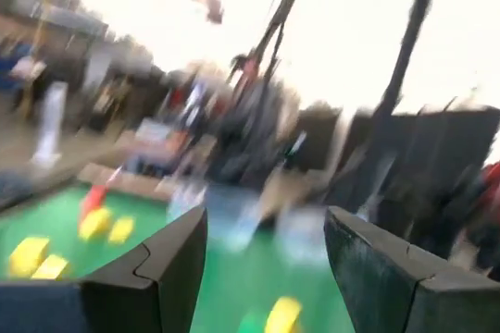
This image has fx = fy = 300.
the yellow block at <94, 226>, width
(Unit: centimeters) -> Approx. 4.2cm.
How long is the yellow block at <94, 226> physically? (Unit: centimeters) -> Approx. 6.4cm.
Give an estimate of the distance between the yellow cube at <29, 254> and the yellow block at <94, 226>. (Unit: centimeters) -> Approx. 14.3cm.
